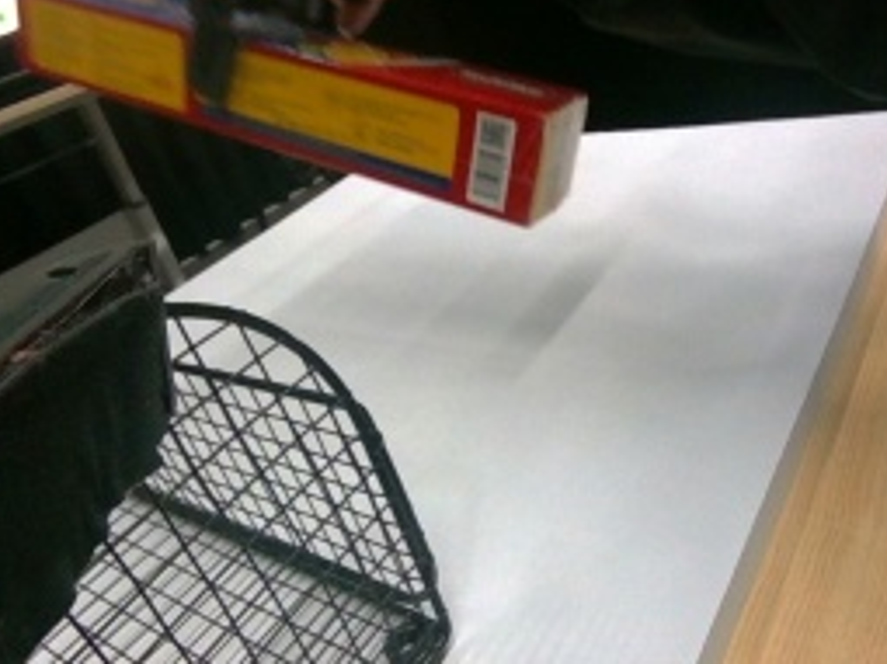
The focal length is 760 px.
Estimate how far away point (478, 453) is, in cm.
34.0
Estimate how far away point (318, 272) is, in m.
0.58
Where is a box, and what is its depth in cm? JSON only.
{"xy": [453, 130], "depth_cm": 32.4}
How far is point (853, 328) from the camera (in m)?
0.35
